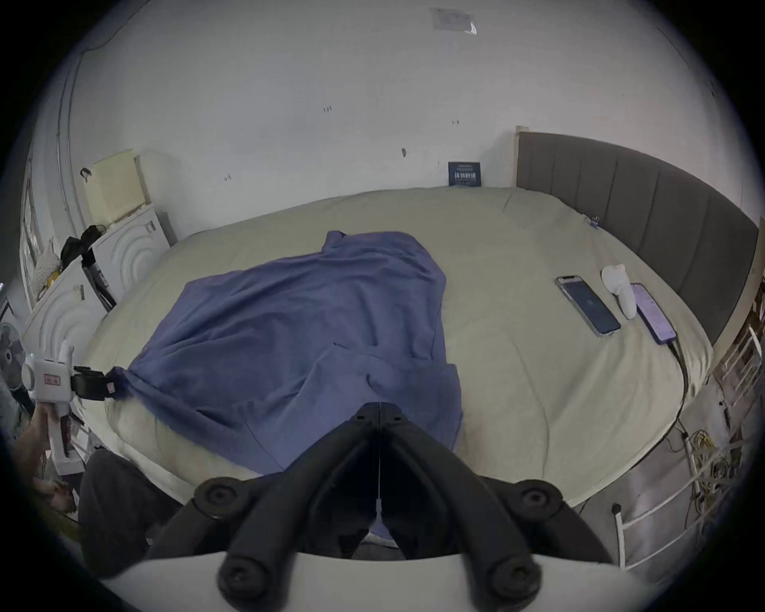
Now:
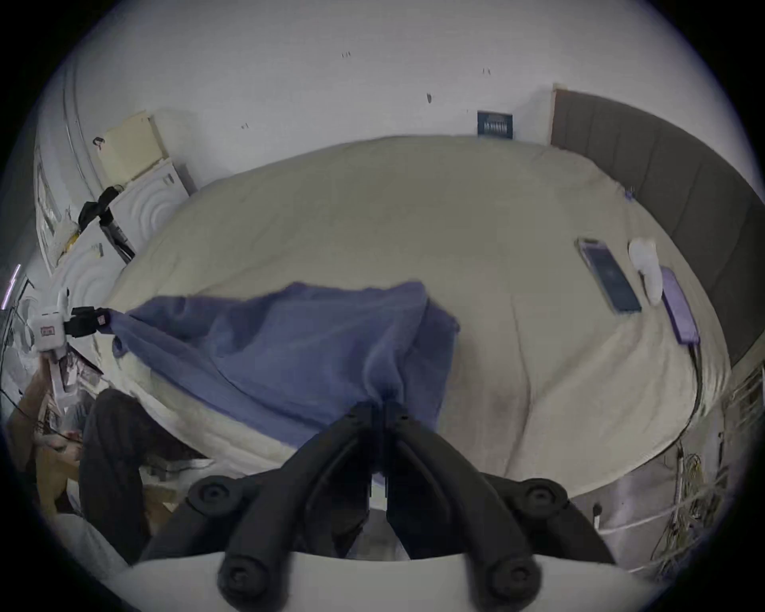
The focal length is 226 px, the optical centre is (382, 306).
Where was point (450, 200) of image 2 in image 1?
[441, 255]
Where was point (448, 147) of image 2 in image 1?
[426, 201]
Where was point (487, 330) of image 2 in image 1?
[498, 372]
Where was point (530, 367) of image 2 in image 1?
[540, 396]
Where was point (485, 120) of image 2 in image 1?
[455, 170]
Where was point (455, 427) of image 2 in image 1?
[490, 459]
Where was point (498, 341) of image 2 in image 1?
[509, 379]
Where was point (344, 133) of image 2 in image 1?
[323, 189]
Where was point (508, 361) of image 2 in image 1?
[521, 395]
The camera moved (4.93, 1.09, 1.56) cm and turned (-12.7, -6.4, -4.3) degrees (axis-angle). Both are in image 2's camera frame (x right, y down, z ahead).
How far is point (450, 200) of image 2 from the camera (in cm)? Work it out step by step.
Match in image 1: (441, 255)
Lens distortion: too large to triangulate
Depth by eye ≈ 36.3 cm
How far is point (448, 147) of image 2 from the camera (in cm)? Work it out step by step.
Match in image 1: (426, 201)
Lens distortion: too large to triangulate
Depth by eye ≈ 60.9 cm
